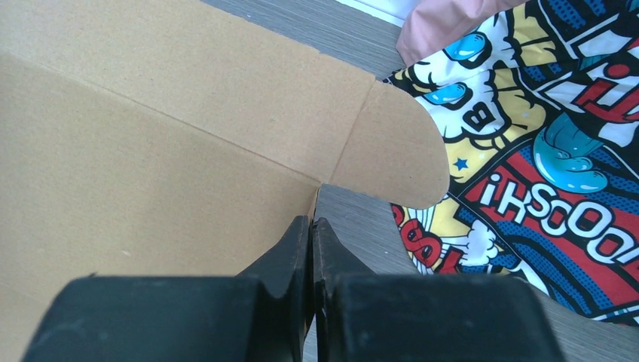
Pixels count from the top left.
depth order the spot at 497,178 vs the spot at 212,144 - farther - the spot at 497,178
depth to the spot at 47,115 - 170 millimeters
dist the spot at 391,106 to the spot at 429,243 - 215 millimeters
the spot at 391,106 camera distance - 158 millimeters
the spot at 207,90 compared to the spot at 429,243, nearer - the spot at 207,90
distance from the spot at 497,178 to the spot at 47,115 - 360 millimeters
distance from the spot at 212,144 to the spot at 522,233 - 303 millimeters
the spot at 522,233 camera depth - 315 millimeters
